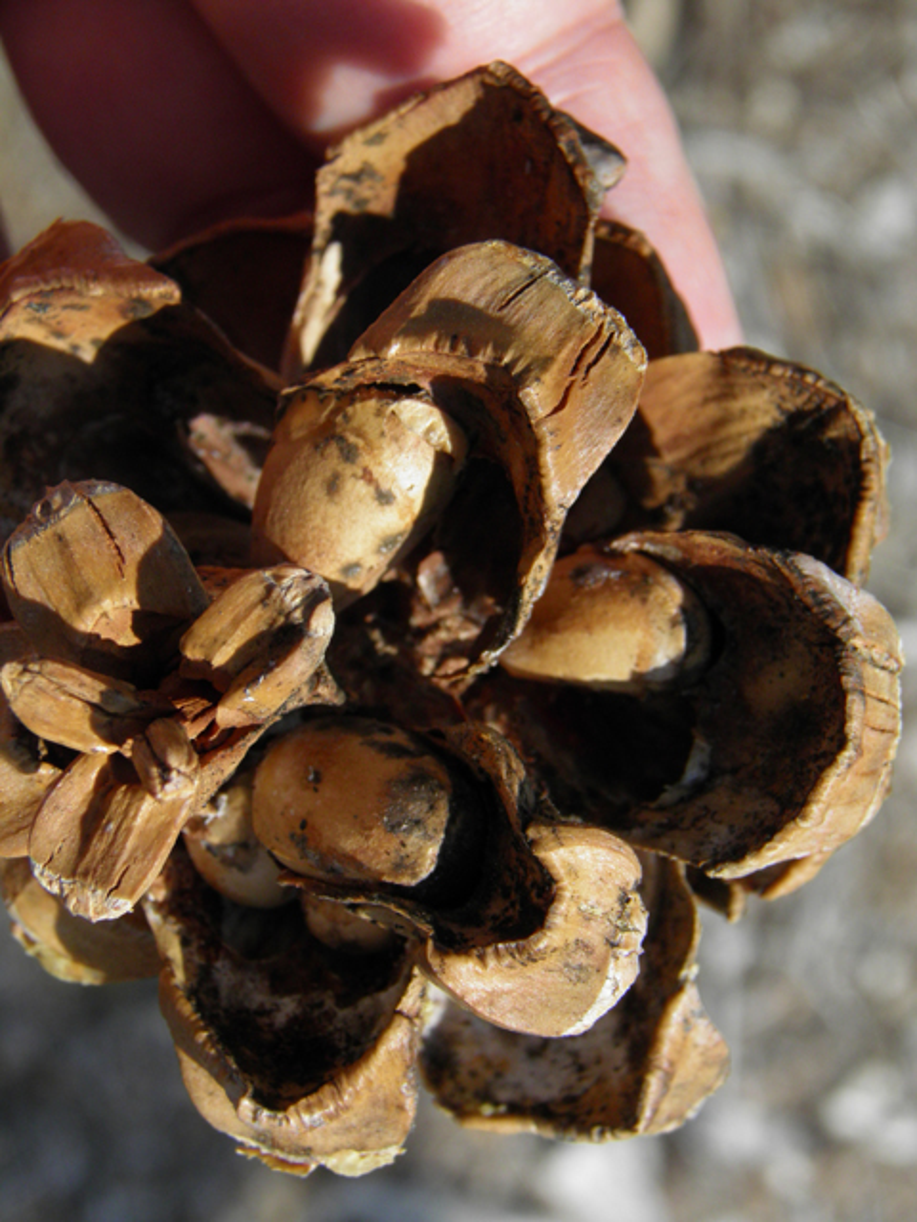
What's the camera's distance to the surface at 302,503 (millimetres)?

Somewhere near 75 mm.

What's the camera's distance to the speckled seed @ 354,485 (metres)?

Its depth is about 0.075 m.

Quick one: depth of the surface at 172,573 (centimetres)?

Estimated at 7.1 cm.

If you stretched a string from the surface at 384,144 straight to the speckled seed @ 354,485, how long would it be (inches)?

They're about 1.1 in apart.

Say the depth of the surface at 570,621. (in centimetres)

The depth is 7.9 cm.

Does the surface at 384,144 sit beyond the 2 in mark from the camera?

Yep.

